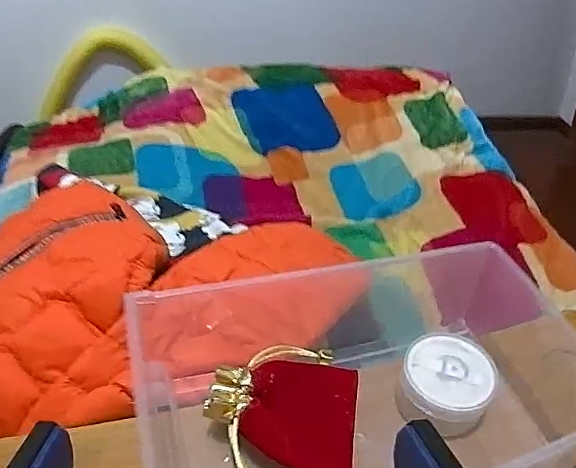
1. Is point (509, 21) nearer the camera than point (43, 320) is?
no
2. What's the distance from my viewpoint to point (558, 288)?
approximately 0.574 m
3. Compare the depth of point (276, 264) and point (67, 380); which is closer to the camera?
point (67, 380)
4. Let me know the depth of point (198, 89).
approximately 0.843 m
5. Looking at this photo, what's the depth of point (486, 256)?
approximately 0.333 m
6. How far is point (67, 380) from point (198, 89)?
approximately 0.645 m
